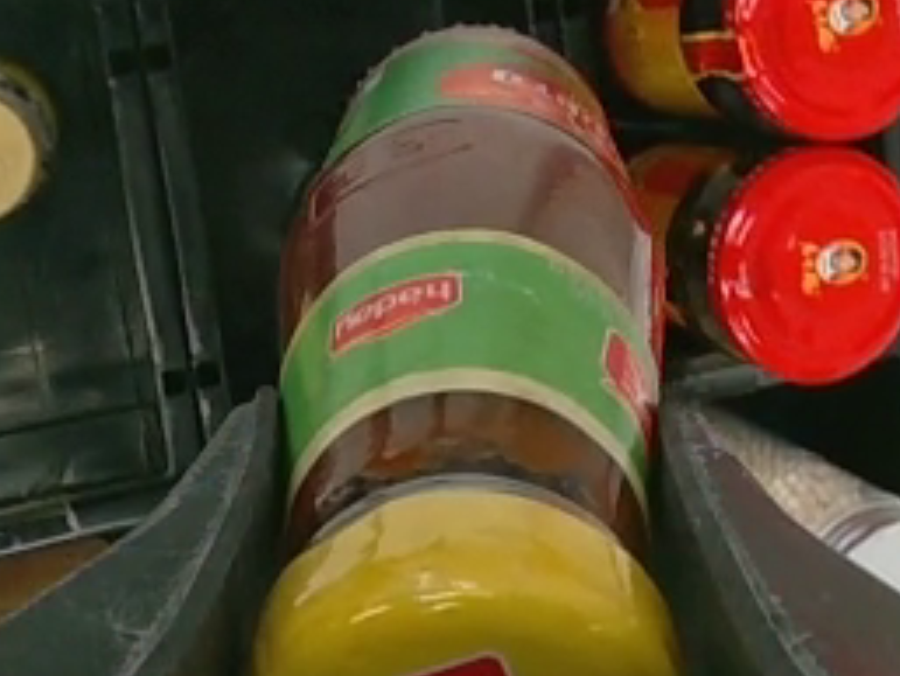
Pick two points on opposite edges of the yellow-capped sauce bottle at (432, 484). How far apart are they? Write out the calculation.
Physical span ≈ 3.3 cm
Edges: (287, 471), (646, 504)
Apparent span = √((646 − 287)² + (504 − 471)²) = 361 px
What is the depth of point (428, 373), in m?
0.128
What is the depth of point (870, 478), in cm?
48.1
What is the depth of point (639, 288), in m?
0.162
